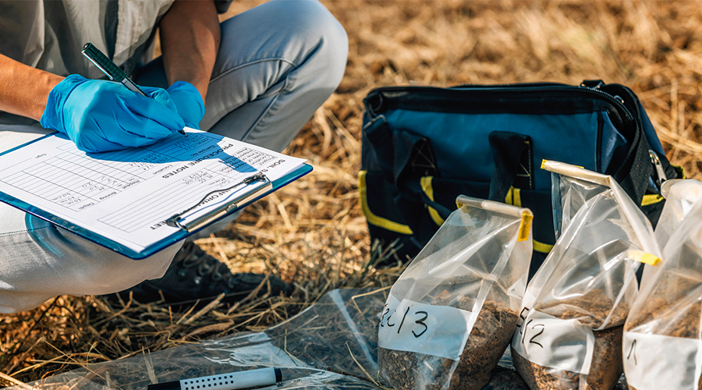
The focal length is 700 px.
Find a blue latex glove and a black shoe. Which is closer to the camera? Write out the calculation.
Blue latex glove: pixel (108, 114), depth ≈ 73.1 cm
Black shoe: pixel (203, 281), depth ≈ 101.5 cm
Comparison: 73.1 < 101.5
Closer to the camera: blue latex glove
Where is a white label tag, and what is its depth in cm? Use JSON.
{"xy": [423, 328], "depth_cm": 70.7}
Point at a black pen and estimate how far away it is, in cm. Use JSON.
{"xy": [111, 69], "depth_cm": 75.4}
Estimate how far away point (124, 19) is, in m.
0.902
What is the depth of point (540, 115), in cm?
89.6
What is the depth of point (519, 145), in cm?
88.4
